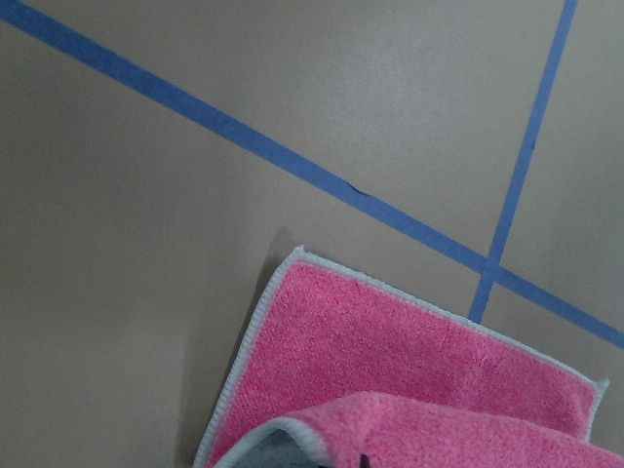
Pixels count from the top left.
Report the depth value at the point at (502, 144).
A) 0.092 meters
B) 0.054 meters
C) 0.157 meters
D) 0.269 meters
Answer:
D
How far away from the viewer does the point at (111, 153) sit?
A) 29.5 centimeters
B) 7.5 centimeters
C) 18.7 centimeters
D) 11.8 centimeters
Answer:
C
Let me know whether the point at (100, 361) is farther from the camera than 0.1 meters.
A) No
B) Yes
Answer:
B
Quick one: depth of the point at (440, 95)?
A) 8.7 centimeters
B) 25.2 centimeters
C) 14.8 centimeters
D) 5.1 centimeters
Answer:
B
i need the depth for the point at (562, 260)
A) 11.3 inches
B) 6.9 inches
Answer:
A
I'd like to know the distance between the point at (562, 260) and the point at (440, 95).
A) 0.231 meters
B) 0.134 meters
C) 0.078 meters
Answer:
B
